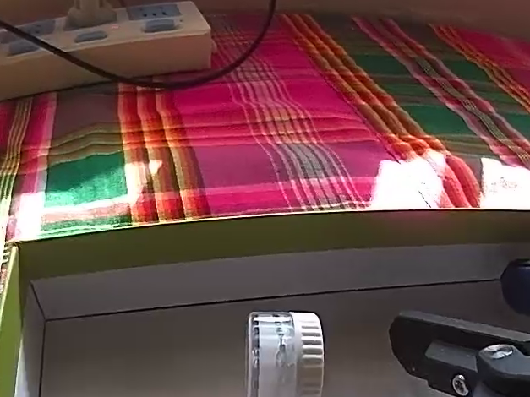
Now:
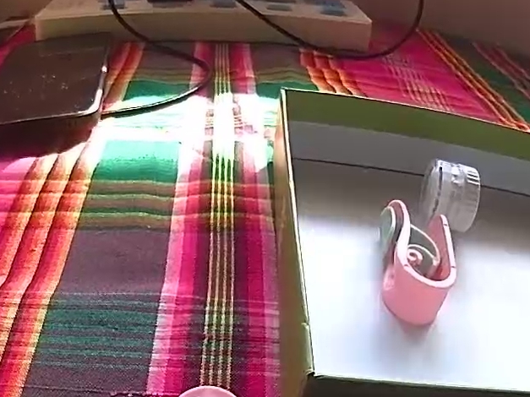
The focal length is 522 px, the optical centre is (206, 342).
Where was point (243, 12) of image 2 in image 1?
[45, 54]
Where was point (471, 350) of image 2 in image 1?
out of view
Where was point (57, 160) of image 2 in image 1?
out of view
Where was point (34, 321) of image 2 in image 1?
out of view
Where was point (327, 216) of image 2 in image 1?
out of view
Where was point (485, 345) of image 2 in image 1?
out of view
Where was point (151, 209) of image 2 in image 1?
out of view
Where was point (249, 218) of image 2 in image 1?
out of view
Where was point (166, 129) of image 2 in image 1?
out of view
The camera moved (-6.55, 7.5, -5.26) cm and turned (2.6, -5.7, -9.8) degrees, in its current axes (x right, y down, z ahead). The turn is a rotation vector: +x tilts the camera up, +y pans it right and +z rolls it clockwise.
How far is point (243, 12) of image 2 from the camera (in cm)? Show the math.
Same point in image 1: (45, 54)
Lens distortion: too large to triangulate
Estimated depth ≈ 32.0 cm
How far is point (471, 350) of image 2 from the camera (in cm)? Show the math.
Same point in image 1: out of view, so can't triangulate
Estimated depth ≈ 15.5 cm
